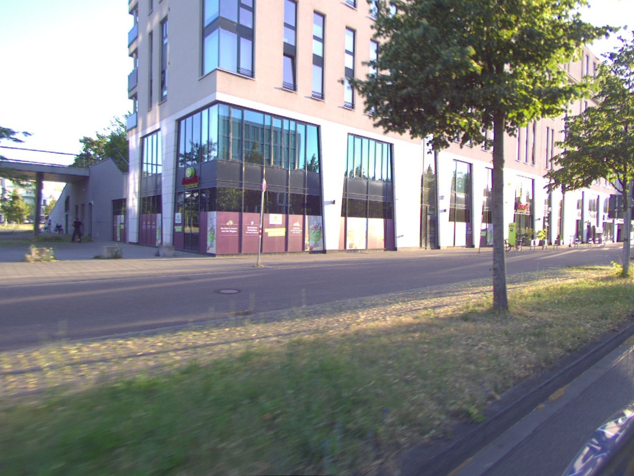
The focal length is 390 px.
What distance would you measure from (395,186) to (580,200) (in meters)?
39.0

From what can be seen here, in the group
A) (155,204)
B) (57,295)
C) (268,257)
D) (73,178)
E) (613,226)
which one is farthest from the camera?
(613,226)

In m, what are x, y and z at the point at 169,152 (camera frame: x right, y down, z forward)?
(-8.12, -4.51, 21.10)

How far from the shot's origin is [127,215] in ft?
87.2

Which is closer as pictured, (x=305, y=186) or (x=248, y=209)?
(x=248, y=209)

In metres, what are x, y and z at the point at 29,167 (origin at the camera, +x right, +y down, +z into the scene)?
(-24.26, -5.72, 31.82)

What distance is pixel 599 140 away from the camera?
13.6m

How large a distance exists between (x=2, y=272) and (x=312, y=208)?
14009 millimetres

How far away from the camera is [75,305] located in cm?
746

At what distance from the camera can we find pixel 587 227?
5547 cm

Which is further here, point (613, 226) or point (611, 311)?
point (613, 226)

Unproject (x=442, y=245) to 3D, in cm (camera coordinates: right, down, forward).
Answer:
(944, 56, 3040)

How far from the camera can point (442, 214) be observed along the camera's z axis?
30.2 m

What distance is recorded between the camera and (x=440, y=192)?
3001 centimetres

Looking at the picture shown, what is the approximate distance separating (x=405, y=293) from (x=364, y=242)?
1450 centimetres

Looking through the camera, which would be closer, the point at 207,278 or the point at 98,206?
the point at 207,278

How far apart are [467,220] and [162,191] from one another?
2391 cm

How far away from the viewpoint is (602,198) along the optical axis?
60.5 meters

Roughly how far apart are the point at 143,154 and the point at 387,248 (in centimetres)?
1704

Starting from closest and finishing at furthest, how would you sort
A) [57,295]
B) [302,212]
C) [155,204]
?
[57,295] < [302,212] < [155,204]

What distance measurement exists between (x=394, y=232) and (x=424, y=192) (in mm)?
4424

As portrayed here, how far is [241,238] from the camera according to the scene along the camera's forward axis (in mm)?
18453

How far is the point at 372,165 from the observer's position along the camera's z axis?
2504cm
